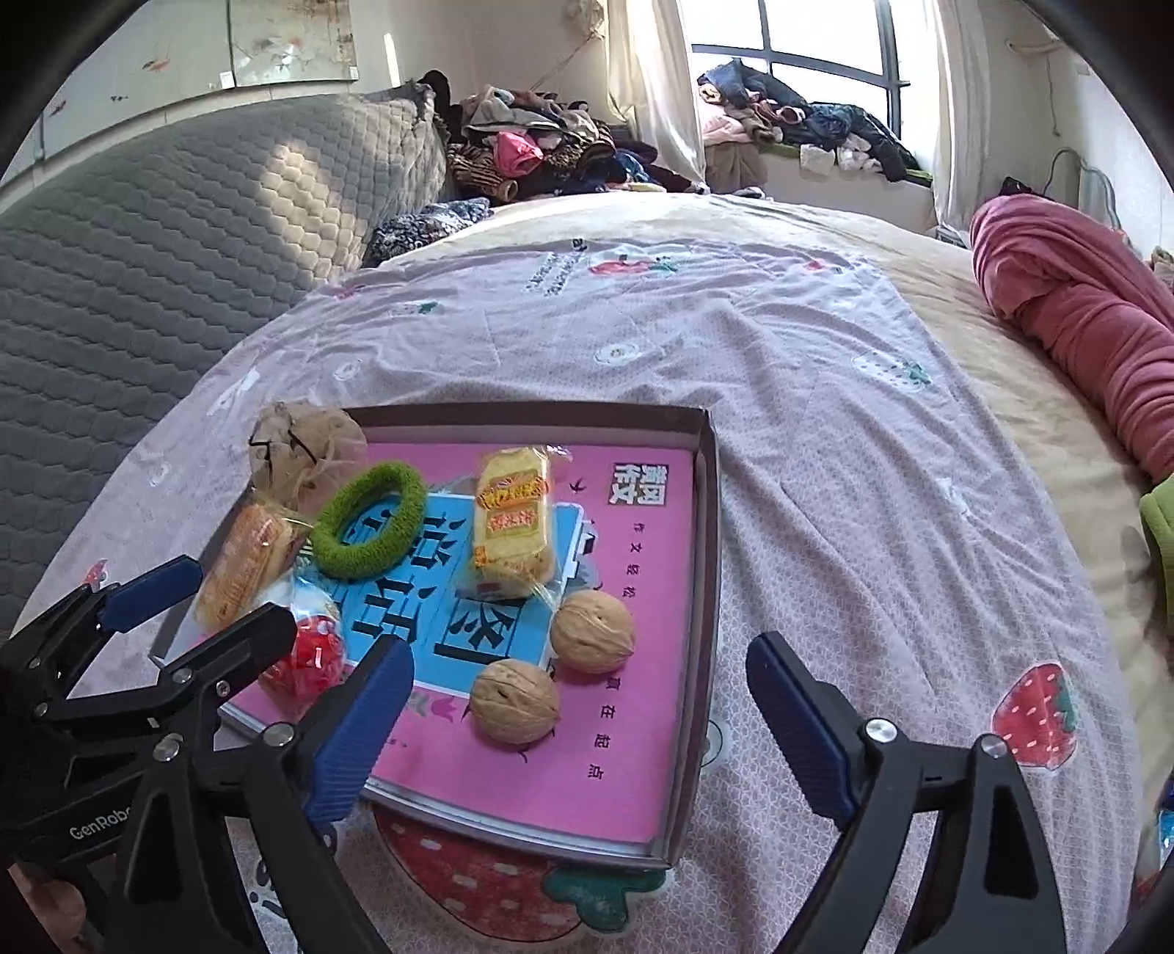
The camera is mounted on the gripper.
The real width of the walnut at pixel (593, 630) is roughly 1.3 in.
